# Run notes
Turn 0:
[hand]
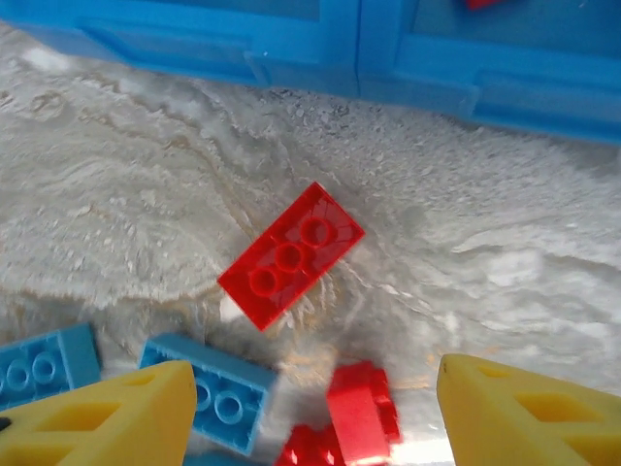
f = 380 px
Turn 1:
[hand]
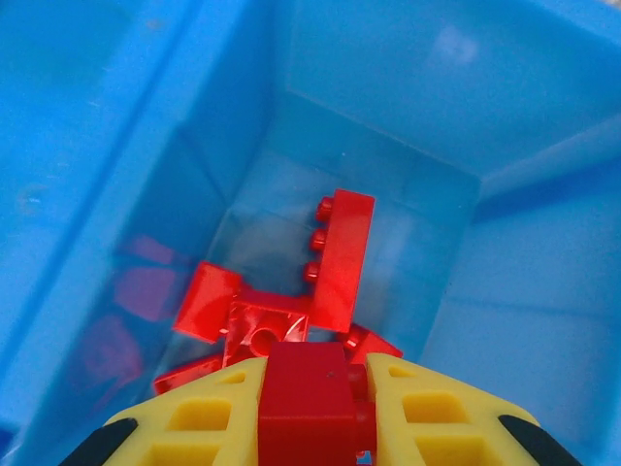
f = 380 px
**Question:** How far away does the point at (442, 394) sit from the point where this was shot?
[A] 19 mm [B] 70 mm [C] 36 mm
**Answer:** [B]

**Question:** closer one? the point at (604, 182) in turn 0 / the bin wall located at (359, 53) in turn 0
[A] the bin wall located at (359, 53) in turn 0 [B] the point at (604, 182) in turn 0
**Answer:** [A]

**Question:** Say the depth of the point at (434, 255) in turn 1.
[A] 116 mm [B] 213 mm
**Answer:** [B]

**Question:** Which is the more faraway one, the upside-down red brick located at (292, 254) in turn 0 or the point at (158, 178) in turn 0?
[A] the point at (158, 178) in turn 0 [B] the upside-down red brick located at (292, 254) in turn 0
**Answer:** [A]

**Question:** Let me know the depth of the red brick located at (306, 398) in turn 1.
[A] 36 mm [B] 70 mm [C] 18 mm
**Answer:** [B]

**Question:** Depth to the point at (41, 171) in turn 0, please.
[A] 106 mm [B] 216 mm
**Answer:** [B]

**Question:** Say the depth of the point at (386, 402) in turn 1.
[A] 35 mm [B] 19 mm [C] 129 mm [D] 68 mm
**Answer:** [D]

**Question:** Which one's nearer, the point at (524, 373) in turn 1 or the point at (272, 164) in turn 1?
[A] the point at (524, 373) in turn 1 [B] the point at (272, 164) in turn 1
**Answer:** [A]

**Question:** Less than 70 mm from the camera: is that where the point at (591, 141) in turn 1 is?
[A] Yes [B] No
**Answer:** [B]

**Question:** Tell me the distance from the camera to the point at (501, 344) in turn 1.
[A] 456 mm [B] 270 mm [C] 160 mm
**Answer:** [C]

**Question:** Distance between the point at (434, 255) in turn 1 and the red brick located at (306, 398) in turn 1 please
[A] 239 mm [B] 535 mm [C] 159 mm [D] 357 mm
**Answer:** [C]

